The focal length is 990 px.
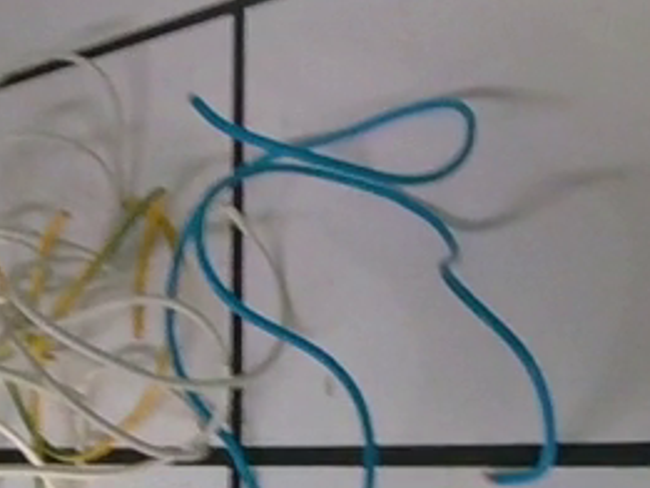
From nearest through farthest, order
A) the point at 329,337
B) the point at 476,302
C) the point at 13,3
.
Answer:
the point at 476,302 < the point at 329,337 < the point at 13,3

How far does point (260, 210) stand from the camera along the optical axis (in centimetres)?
21.3

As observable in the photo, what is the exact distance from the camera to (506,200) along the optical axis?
176mm

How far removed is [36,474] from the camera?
242 millimetres

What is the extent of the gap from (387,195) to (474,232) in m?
0.02

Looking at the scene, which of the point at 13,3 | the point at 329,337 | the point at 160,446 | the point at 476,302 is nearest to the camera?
the point at 476,302

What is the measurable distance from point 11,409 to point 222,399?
2.83 inches

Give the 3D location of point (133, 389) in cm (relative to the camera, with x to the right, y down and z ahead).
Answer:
(-4.3, 3.3, 23.1)

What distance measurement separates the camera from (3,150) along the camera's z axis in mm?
276

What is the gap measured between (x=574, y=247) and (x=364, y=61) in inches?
2.43

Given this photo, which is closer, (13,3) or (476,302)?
(476,302)

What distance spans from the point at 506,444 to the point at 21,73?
6.89 inches

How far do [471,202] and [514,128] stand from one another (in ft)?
0.05

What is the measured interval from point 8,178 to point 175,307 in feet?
0.30

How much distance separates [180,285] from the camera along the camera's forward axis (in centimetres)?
22.6

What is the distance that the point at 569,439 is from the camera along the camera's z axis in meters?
0.16

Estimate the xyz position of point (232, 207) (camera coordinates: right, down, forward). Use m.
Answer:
(-0.020, -0.008, 0.218)

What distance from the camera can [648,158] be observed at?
159 millimetres

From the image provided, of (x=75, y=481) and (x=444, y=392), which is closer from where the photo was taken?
(x=444, y=392)

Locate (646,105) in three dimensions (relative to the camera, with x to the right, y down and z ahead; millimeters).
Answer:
(54, -23, 161)

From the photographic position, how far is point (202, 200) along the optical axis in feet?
0.72

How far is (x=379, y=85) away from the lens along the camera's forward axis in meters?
0.20

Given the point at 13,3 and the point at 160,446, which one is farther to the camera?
the point at 13,3
